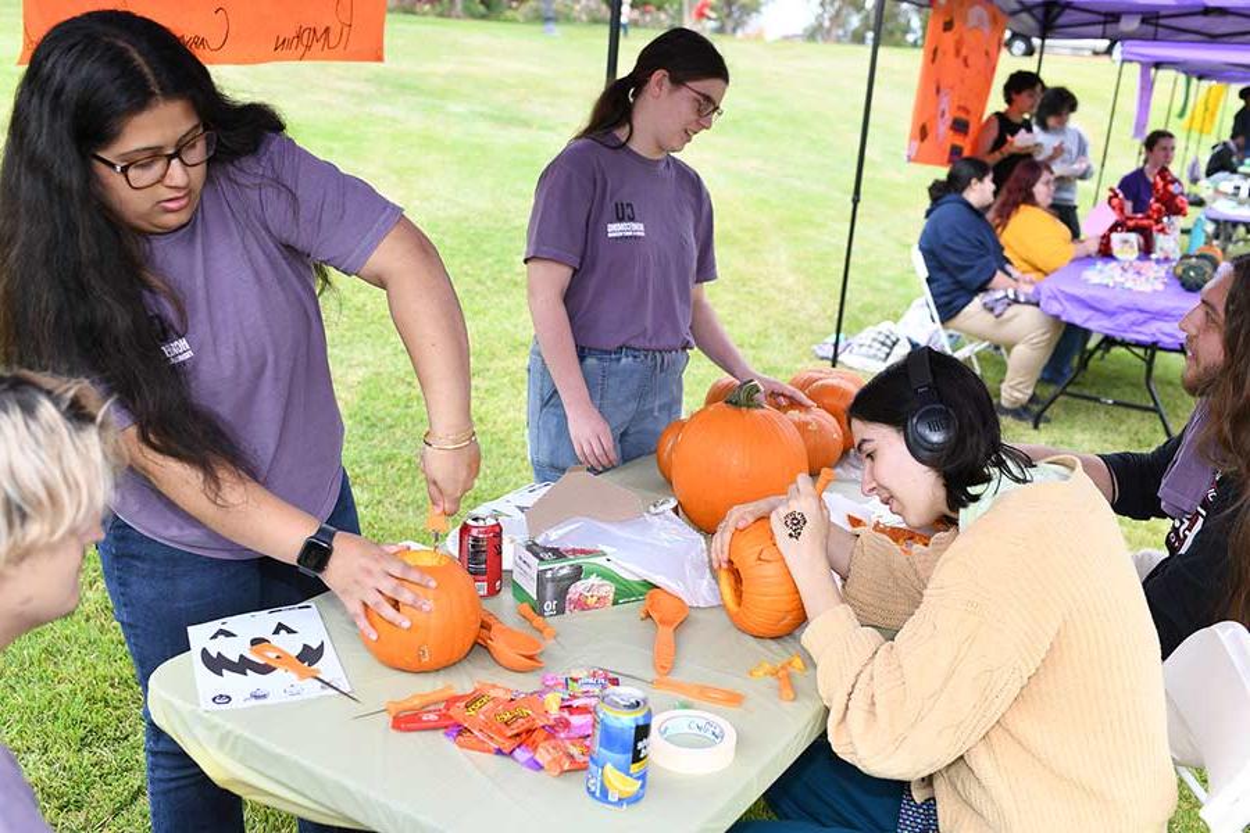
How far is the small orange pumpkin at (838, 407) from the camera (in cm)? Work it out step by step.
Edge pixels: (808, 386), (853, 445)
Physical size ≈ 22.5 cm
Size in pixels = √((853 - 808)² + (445 - 386)²) = 74 px
Focal length ≈ 1050 px
Depth = focal length × physical size / size in pixels = 1050 × 22.5 / 74 = 319.3 cm
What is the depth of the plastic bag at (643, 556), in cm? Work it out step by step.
Edge pixels: (545, 532), (719, 605)
Physical size ≈ 40.7 cm
Size in pixels = √((719 - 545)² + (605 - 532)²) = 189 px
Depth = focal length × physical size / size in pixels = 1050 × 40.7 / 189 = 226.1 cm
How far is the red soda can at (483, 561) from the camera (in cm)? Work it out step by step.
Edge pixels: (479, 515), (480, 597)
Physical size ≈ 16.3 cm
Size in pixels = √((480 - 479)² + (597 - 515)²) = 82 px
Depth = focal length × physical size / size in pixels = 1050 × 16.3 / 82 = 208.7 cm
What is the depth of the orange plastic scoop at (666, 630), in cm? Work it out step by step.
Edge pixels: (678, 597), (657, 676)
Physical size ≈ 15.8 cm
Size in pixels = √((678 - 657)² + (676 - 597)²) = 82 px
Depth = focal length × physical size / size in pixels = 1050 × 15.8 / 82 = 202.3 cm
